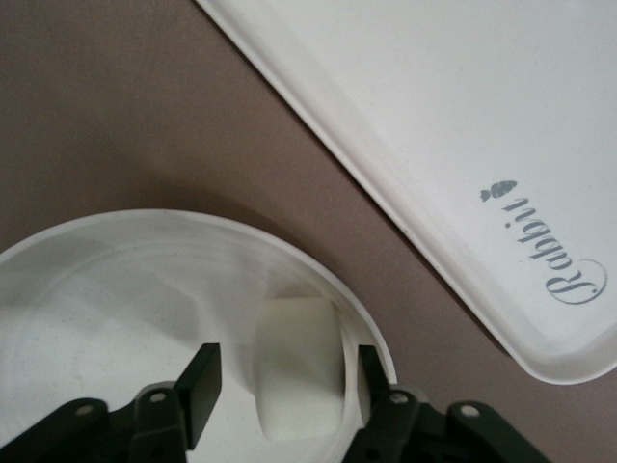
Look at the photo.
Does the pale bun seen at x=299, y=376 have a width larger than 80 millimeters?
No
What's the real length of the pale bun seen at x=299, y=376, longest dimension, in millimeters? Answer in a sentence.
The longest visible dimension of the pale bun seen at x=299, y=376 is 56 millimeters.
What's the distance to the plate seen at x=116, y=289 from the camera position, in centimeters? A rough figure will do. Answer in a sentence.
The plate seen at x=116, y=289 appears at a camera distance of 16 centimeters.
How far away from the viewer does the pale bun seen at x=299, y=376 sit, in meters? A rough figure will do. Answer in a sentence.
From where the picture was taken, the pale bun seen at x=299, y=376 is about 0.14 meters away.
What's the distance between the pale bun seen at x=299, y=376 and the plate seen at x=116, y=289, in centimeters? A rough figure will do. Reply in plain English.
Straight-line distance, the pale bun seen at x=299, y=376 to the plate seen at x=116, y=289: 9 centimeters.
